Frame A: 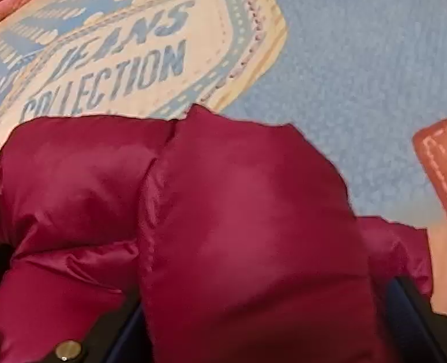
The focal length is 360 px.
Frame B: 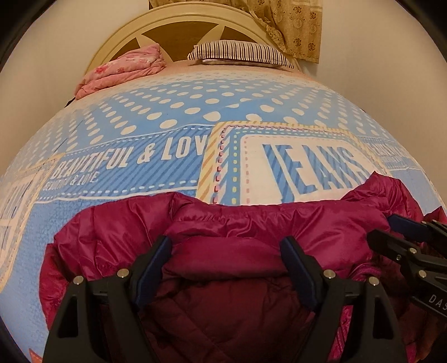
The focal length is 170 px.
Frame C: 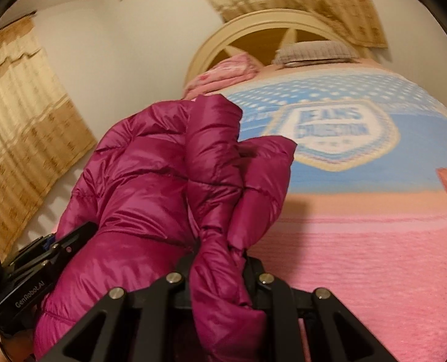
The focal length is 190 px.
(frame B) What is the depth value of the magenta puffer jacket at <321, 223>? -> 10.8 centimeters.
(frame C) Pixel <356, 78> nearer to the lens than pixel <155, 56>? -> Yes.
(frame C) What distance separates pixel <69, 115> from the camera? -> 108.8 centimeters.
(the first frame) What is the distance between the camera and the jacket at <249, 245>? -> 8.1 centimeters.
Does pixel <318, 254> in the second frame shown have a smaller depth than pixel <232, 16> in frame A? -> Yes.
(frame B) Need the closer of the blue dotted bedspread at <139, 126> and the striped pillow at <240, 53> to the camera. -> The blue dotted bedspread.
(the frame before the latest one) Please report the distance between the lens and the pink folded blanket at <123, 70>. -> 63.4 centimeters.
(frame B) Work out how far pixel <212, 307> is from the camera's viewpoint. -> 8.2 centimeters.
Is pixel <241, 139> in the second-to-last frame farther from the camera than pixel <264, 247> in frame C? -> Yes.
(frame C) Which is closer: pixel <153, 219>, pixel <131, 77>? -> Pixel <153, 219>.
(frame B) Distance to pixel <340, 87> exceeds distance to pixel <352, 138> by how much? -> 91.6 centimeters.
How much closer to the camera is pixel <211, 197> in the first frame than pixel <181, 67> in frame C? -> 166.0 centimeters.
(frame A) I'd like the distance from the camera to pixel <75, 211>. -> 13.2 centimeters.
